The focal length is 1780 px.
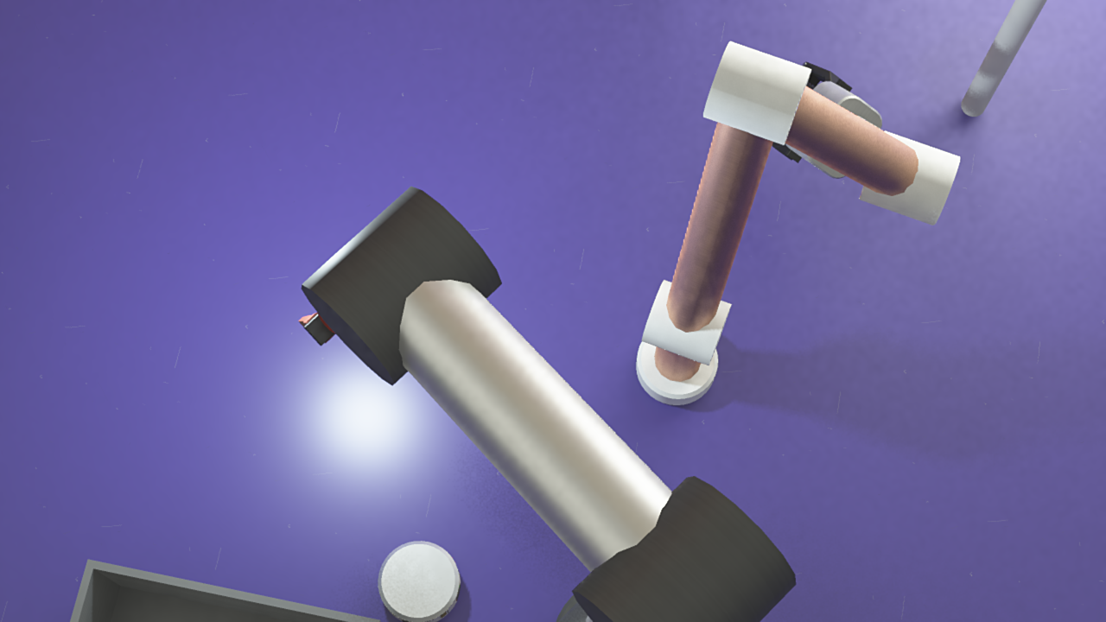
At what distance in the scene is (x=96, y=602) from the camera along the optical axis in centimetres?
180.7

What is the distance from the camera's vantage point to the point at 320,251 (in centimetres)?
200.0

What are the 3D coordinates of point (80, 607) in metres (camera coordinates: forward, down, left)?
(1.762, 0.294, 0.468)

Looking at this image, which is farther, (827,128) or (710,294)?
(710,294)

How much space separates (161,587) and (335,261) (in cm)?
57.4

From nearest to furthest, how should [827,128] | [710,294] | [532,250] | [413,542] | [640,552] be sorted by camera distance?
1. [640,552]
2. [827,128]
3. [710,294]
4. [413,542]
5. [532,250]

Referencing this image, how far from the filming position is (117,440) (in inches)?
76.20

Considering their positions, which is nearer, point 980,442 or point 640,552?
point 640,552

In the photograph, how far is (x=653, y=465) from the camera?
1.926 m

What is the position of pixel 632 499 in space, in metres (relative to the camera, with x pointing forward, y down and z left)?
(1.273, 0.135, -0.057)

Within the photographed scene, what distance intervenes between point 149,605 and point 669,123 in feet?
2.581

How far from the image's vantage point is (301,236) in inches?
78.94

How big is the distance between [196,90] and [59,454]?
44.9cm

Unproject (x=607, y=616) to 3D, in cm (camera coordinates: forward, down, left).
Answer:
(122.7, 21.1, -3.7)

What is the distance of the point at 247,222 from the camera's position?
2010 millimetres

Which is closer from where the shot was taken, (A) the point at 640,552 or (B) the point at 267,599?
(A) the point at 640,552

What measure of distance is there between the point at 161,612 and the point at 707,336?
649mm

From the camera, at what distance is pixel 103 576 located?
181.4cm

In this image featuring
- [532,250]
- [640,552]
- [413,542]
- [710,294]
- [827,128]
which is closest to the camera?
[640,552]

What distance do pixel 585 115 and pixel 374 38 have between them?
26.5 centimetres

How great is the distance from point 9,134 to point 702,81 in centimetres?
80.1

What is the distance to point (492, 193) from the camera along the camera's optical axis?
2020 mm

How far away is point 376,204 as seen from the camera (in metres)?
2.016
